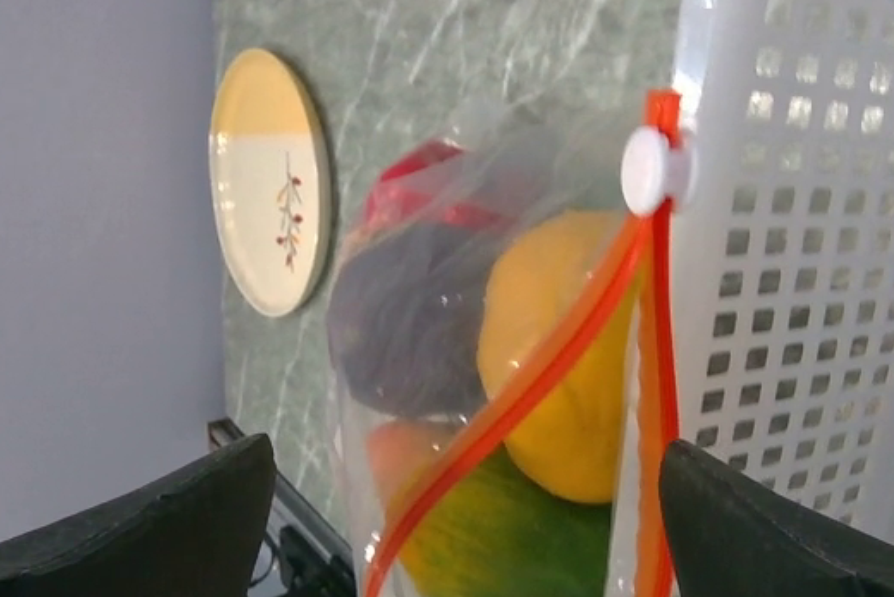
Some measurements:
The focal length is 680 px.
Input: Would you mind estimating how wide the white slider is? Use a full sentence.
Output: The true width of the white slider is 0.016 m.
Input: From where this photo was taken, how far away is the white slider? Use a full sentence.
Output: The range from the camera to the white slider is 0.149 m.
